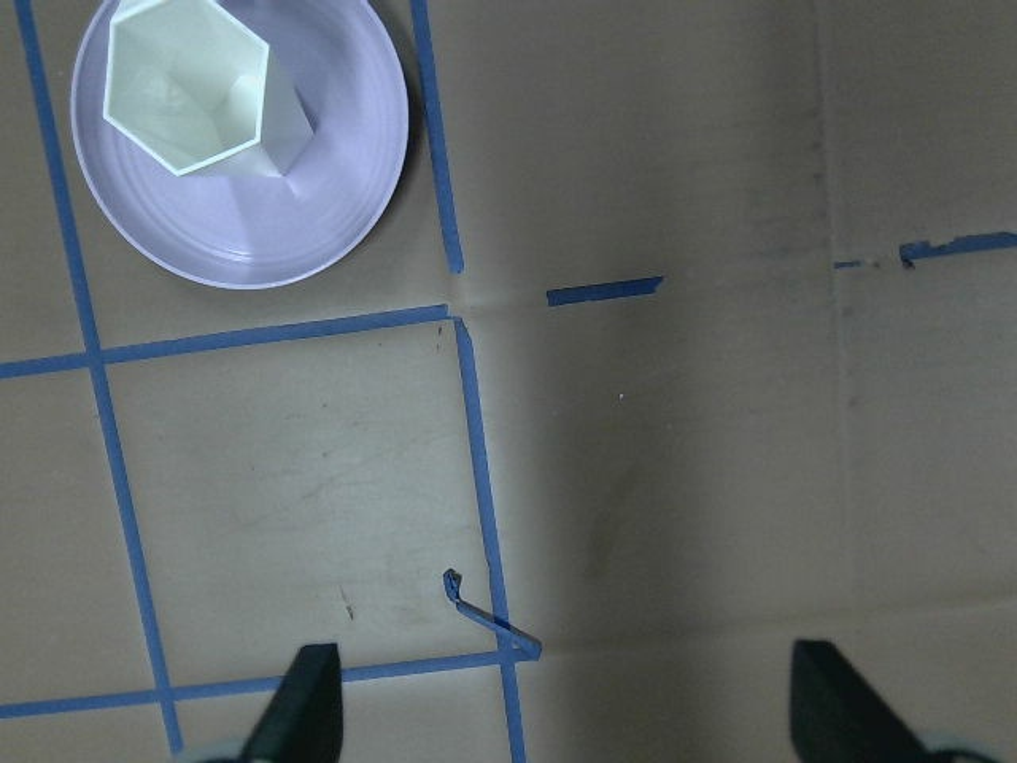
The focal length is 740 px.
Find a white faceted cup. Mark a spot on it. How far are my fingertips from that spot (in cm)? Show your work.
Where the fingertips would meet: at (569, 648), depth ≈ 16.0 cm
White faceted cup: at (199, 91), depth ≈ 43.7 cm
Forward = object depth − fingertip depth = 43.7 − 16.0 = 27.7 cm
Right of the fingertips ≈ -20.0 cm
Down from the fingertips ≈ -23.1 cm
Distance = √(forward² + right² + down²) = √(27.7² + (-20.0)² + (-23.1)²) = 41.2 cm
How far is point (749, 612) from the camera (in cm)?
50.0
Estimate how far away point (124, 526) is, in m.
0.495
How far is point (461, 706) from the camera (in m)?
0.513
